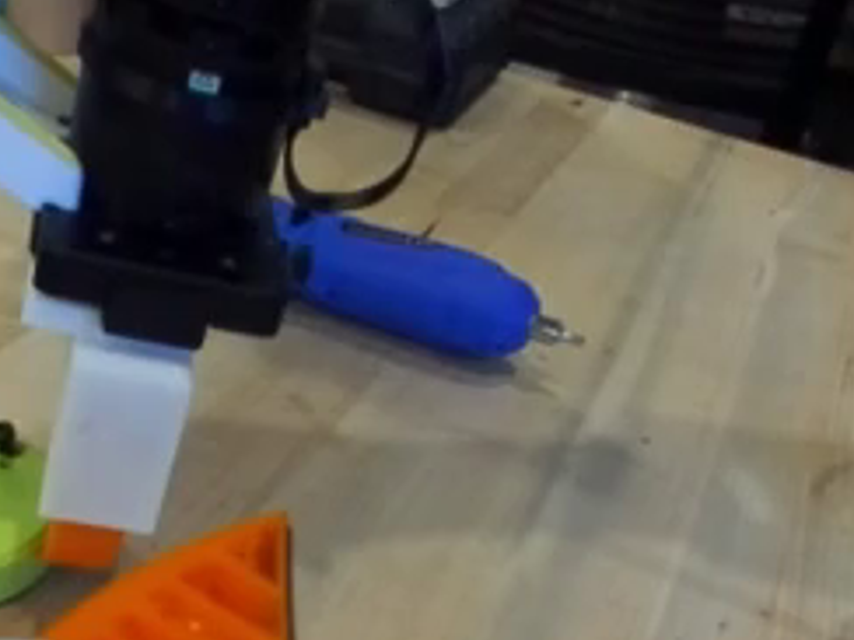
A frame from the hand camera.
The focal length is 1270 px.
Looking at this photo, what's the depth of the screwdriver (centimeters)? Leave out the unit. 57.1
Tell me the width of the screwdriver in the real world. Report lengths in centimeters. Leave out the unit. 4.4
